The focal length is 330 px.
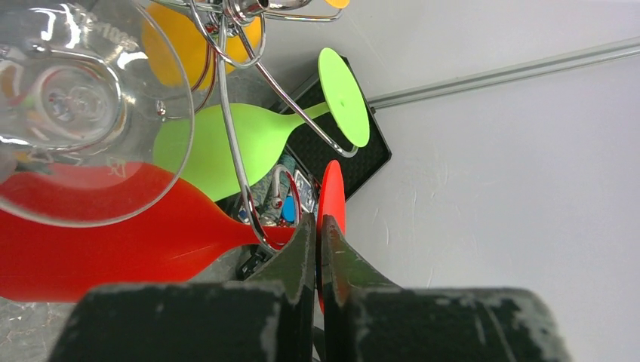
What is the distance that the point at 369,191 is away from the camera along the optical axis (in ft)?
2.95

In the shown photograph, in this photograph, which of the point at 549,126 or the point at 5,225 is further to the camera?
the point at 549,126

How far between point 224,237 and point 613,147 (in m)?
0.81

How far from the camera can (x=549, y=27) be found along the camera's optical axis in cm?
60.7

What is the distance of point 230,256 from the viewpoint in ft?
1.91

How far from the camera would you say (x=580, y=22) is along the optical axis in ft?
1.94

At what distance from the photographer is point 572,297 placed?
64.9cm

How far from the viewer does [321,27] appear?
1.943ft

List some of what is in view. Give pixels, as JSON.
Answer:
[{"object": "green glass", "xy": [223, 141]}, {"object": "clear glass", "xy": [75, 113]}]

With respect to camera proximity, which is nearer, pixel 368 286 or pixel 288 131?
pixel 368 286

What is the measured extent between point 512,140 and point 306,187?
48.4 centimetres

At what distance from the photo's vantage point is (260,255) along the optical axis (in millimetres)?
585

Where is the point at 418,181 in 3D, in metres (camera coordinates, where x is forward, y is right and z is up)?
(0.839, 0.240, 0.002)

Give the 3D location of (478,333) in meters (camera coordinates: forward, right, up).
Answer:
(0.031, 0.014, -0.014)

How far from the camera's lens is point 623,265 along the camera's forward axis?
61.9 cm

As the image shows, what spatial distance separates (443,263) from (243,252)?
472 millimetres

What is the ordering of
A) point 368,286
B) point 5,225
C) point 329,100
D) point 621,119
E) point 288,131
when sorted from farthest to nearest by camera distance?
1. point 621,119
2. point 288,131
3. point 329,100
4. point 5,225
5. point 368,286

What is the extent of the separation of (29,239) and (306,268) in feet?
0.47
